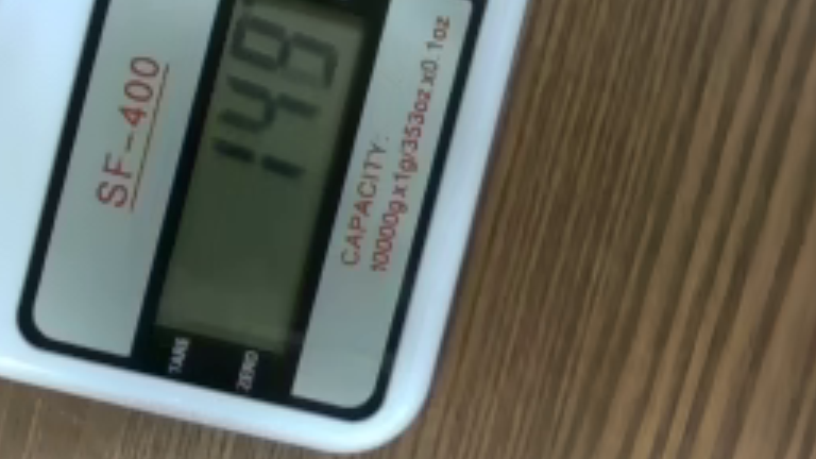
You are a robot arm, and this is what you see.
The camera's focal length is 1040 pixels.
Query: Does the display seen at [288, 68] have a width larger than 0.008m?
Result: yes
Query: So how long's the display seen at [288, 68], in m?
Result: I'd guess 0.051m.
